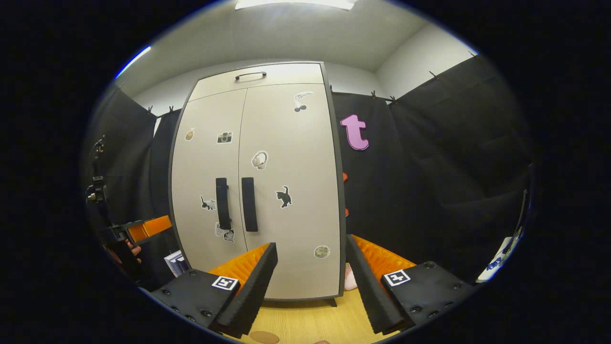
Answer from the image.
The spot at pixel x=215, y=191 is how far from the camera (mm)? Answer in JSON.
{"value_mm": 378}

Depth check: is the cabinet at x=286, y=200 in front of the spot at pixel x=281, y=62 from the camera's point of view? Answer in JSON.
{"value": true}

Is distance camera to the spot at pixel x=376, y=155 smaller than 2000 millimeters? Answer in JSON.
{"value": true}

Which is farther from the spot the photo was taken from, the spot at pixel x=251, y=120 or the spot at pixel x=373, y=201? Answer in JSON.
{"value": "spot at pixel x=373, y=201"}

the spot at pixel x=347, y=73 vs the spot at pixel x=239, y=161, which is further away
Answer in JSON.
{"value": "spot at pixel x=347, y=73"}

